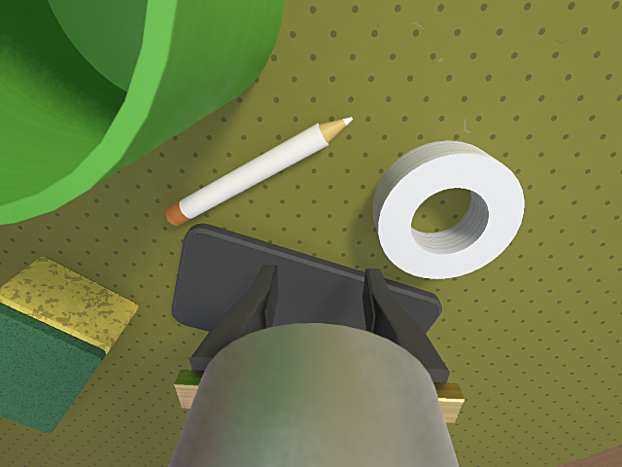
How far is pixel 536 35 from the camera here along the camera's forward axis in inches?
4.71

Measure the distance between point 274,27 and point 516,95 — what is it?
0.097 m

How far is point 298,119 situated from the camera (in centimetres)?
13.7

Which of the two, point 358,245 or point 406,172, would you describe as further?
point 358,245

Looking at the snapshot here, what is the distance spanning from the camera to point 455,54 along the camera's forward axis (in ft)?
0.405

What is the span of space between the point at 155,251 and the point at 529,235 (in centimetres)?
19.1

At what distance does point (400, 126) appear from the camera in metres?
0.137

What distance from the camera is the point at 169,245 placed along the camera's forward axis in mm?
171

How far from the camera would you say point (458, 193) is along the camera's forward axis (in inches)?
5.96

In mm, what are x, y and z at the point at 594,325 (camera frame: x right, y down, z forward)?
(165, 54, 190)

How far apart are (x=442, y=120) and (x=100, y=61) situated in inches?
5.39

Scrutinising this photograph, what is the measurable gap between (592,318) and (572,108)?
0.127 m

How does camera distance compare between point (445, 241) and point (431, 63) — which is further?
point (445, 241)

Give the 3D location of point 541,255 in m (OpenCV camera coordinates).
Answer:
(0.118, 0.011, 0.167)

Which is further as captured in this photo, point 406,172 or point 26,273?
point 26,273

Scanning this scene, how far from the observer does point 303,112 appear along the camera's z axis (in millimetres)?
136

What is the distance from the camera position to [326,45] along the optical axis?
0.123 metres
